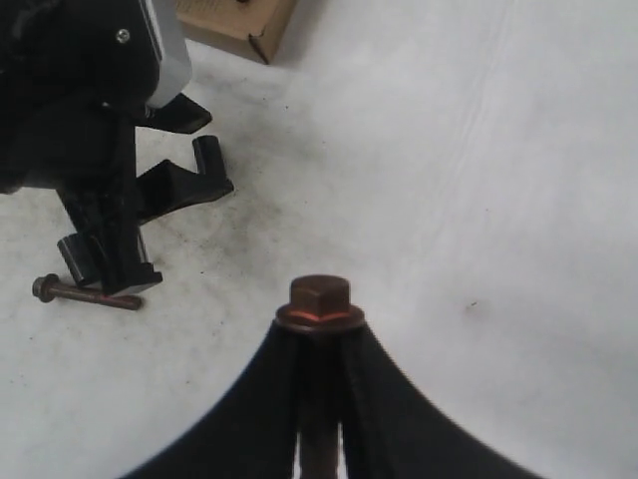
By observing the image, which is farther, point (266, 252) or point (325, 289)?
point (266, 252)

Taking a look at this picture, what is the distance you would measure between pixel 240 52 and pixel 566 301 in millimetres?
266

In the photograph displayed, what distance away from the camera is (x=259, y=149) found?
0.342 m

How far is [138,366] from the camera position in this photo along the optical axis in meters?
0.335

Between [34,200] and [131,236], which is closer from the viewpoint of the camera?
[131,236]

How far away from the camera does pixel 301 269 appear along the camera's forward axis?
32.5cm

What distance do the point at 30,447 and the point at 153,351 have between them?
110 millimetres

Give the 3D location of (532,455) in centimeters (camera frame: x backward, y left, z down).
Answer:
(-28.7, -12.4, 13.9)

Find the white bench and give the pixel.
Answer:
[478, 200]

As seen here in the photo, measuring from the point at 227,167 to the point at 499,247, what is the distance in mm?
190

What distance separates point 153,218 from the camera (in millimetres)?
253

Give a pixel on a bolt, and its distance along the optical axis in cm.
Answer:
(320, 298), 10.5 cm

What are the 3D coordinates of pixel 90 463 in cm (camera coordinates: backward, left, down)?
(-33.1, 15.4, 16.6)

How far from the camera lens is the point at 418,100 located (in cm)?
32.8

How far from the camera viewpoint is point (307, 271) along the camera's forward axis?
1.065ft

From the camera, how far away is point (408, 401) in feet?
0.262

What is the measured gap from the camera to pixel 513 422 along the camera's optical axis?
29.1 centimetres

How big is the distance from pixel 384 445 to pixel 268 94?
0.306 m

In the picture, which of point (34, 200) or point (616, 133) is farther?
point (34, 200)
